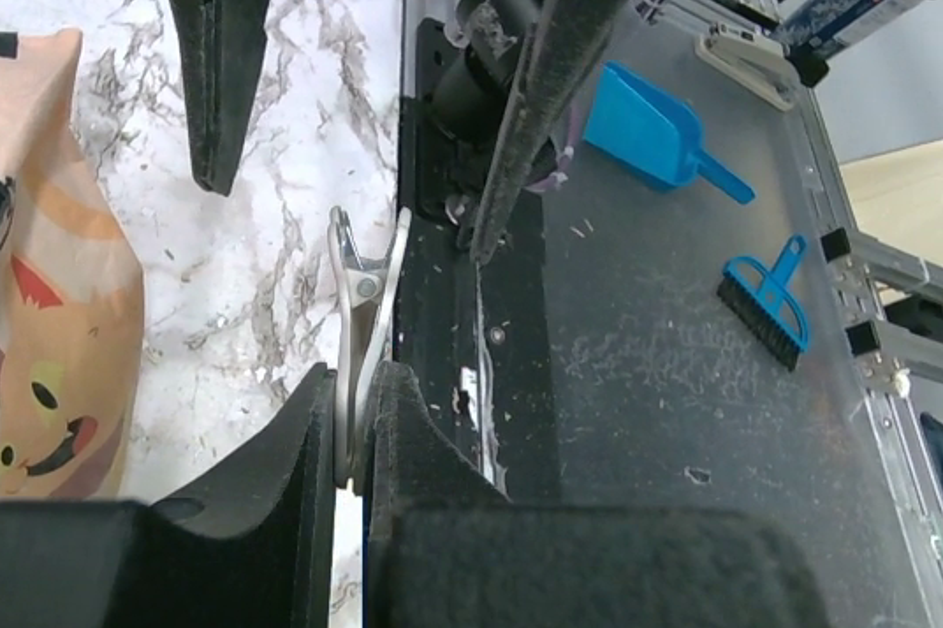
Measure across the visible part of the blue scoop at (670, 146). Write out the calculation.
Real size ≈ 18.8 cm
Opposite edges: (597, 95), (748, 201)
Size in the image = √((748 − 597)² + (201 − 95)²) = 184 px
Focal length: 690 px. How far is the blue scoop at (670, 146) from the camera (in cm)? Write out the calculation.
Depth = focal length × real size / size in the image = 690 × 18.8 / 184 = 70.5 cm
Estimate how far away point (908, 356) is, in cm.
70.5
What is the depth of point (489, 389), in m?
0.466
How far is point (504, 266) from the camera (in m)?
0.517
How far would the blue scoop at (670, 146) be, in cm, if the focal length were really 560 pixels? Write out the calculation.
Depth = focal length × real size / size in the image = 560 × 18.8 / 184 = 57.2 cm
